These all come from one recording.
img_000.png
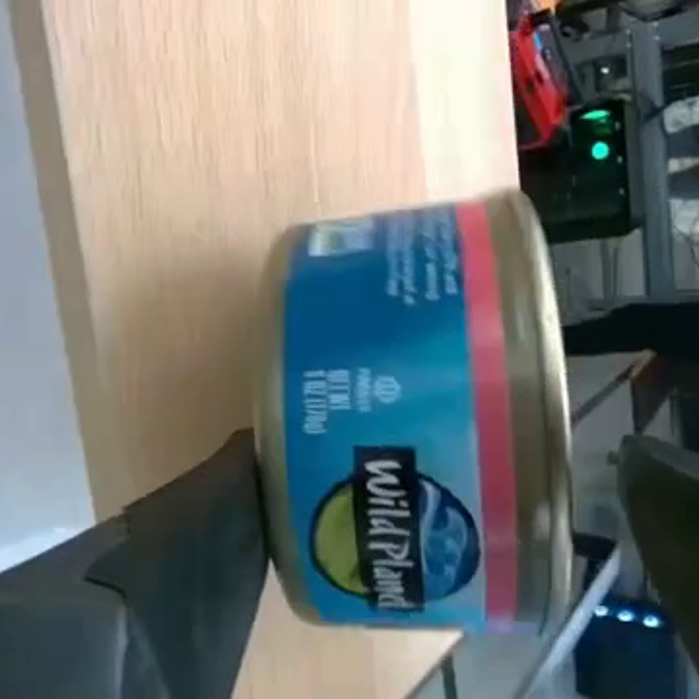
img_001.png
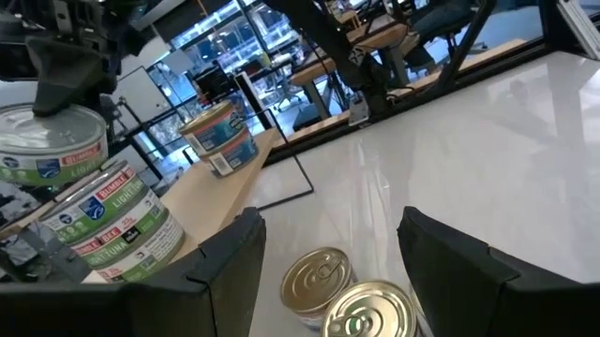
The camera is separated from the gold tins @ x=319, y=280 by 33.3 centimeters.
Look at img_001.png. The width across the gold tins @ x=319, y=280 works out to 8.4 centimeters.
